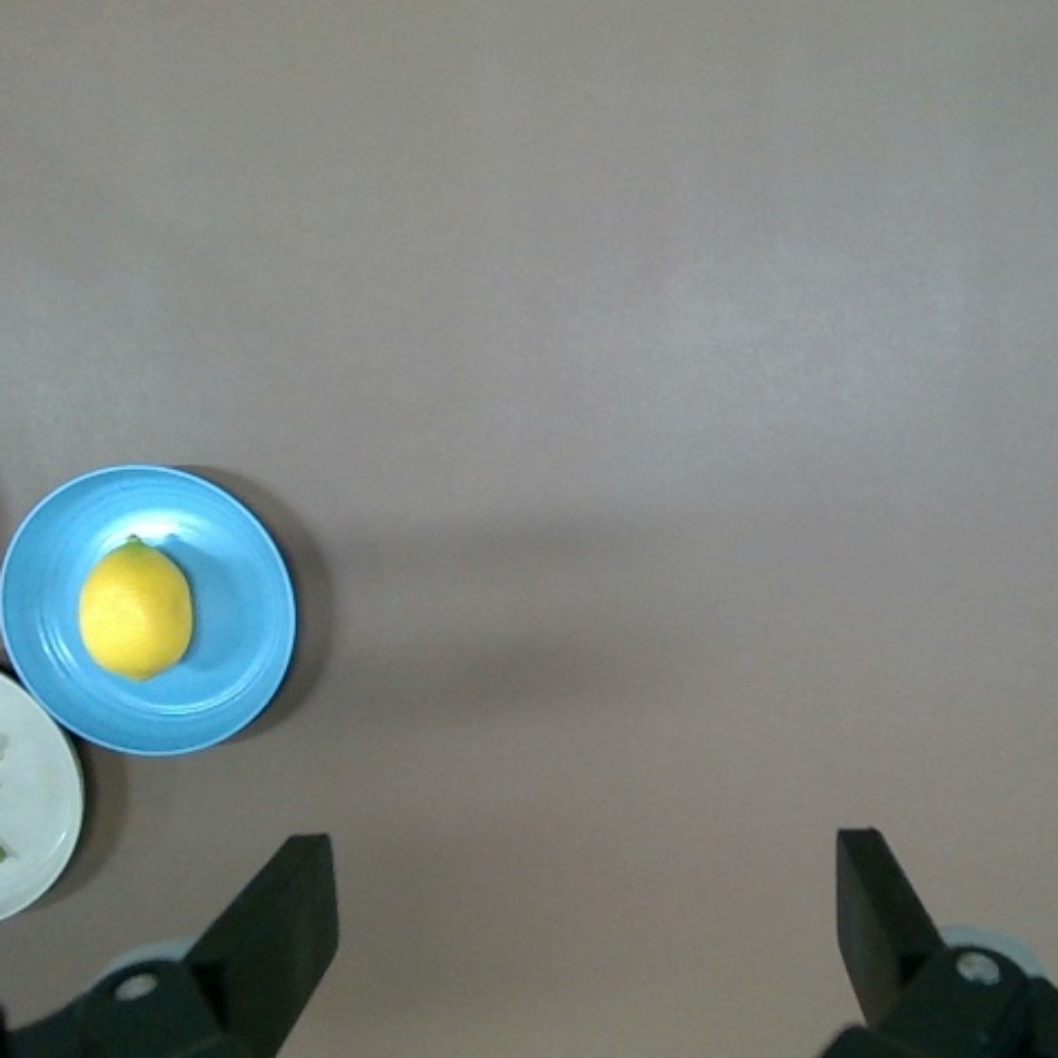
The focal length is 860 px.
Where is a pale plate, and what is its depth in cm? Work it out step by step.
Pixel: (34, 810)
Edges: (8, 679), (8, 915)
Size in the image = 915 - 679 = 236 px
Real size: about 17.0 cm
Depth = focal length * real size / size in the image = 860 * 17.0 / 236 = 61.9 cm
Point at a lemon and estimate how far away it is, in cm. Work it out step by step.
Pixel: (137, 605)
Edges: (93, 657), (180, 570)
Size in the image = sqrt((180 - 93)^2 + (657 - 570)^2) = 123 px
Real size: about 7.3 cm
Depth = focal length * real size / size in the image = 860 * 7.3 / 123 = 51.0 cm
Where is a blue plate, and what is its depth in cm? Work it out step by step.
Pixel: (230, 673)
Edges: (146, 466), (146, 752)
Size in the image = 752 - 466 = 286 px
Real size: about 19.6 cm
Depth = focal length * real size / size in the image = 860 * 19.6 / 286 = 58.9 cm
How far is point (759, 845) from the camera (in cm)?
61.4
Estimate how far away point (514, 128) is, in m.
0.564
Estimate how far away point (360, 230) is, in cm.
57.1
